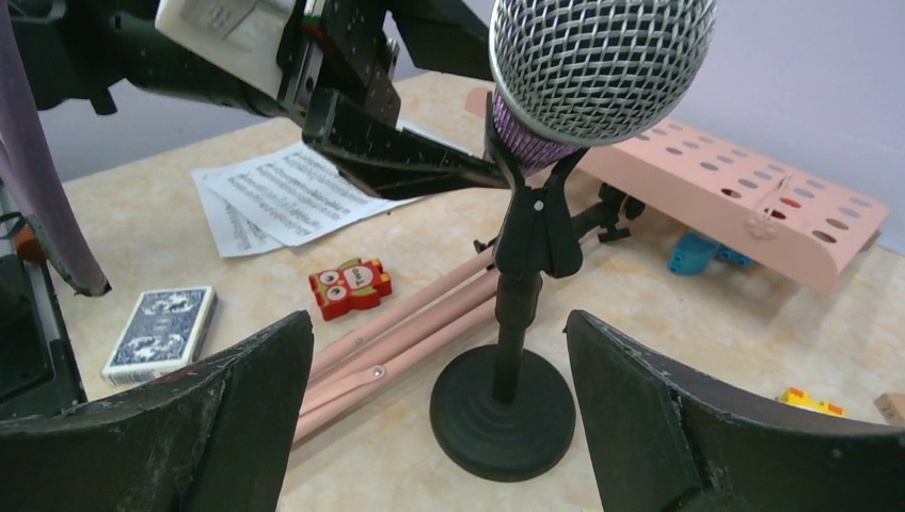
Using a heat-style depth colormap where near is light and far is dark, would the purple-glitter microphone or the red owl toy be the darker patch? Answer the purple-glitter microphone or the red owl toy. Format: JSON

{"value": "the red owl toy"}

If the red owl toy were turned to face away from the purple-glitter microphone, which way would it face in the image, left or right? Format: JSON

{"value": "left"}

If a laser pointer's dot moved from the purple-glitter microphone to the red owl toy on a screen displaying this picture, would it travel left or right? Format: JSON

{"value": "left"}

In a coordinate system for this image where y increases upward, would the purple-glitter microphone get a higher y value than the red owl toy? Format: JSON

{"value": "yes"}

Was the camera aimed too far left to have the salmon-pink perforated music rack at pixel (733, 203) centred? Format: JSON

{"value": "yes"}

